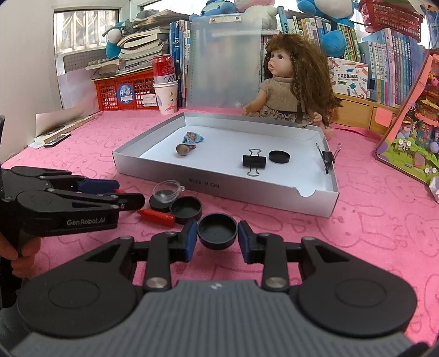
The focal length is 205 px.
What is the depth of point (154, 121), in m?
0.53
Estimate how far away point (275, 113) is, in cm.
45.3
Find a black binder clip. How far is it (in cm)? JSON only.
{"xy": [253, 161], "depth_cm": 28.7}
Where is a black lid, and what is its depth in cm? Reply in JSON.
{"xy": [279, 157], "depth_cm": 30.3}
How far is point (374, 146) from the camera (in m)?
0.37
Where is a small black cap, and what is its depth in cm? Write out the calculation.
Pixel: (217, 229)
Endpoints: (217, 213), (217, 250)
Span in pixels = 250 - 213 = 37 px
Real span ≈ 3.0 cm
Depth = focal length * real span / span in pixels = 205 * 3.0 / 37 = 16.6 cm
